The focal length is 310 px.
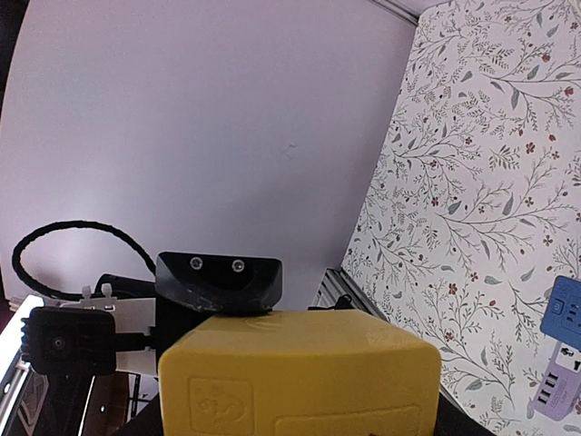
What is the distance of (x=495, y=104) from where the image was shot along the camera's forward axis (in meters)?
0.41

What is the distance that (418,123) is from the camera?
0.60 meters

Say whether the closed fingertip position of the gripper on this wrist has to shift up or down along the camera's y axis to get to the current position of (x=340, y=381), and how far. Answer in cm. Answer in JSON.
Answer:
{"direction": "up", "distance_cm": 2.0}

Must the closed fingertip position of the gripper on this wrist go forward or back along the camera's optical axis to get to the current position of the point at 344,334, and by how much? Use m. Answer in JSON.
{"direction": "back", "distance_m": 0.022}

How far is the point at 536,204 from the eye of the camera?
0.33 m

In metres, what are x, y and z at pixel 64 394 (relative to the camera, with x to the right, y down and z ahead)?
(-3.659, 2.871, 3.479)

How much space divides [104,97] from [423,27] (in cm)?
76.2

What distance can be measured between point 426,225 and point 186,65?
1.932 feet

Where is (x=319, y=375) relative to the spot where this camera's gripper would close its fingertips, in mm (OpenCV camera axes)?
(4, -22, -39)

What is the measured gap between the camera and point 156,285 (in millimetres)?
144

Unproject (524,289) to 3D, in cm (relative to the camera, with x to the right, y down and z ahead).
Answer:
(30.7, 9.6, 32.3)

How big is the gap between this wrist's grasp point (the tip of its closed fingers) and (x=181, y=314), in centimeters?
8.5

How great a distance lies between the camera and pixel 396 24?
2.200ft

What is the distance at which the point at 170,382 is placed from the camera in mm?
52

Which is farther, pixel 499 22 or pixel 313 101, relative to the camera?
pixel 313 101

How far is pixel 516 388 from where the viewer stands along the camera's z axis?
0.942ft

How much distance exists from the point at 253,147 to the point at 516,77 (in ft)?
1.82

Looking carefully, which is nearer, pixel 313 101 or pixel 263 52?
pixel 263 52

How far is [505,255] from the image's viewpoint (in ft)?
1.19

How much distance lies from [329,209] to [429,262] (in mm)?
340

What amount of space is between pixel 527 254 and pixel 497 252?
0.175 ft

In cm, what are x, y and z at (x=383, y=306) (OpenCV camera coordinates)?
(18.7, 18.4, 59.8)

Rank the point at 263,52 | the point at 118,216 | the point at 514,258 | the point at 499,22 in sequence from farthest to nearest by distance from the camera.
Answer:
the point at 118,216, the point at 263,52, the point at 499,22, the point at 514,258

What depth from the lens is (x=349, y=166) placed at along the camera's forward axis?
77.1 centimetres

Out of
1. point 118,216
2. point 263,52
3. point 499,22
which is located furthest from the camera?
point 118,216

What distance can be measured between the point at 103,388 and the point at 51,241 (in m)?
5.18
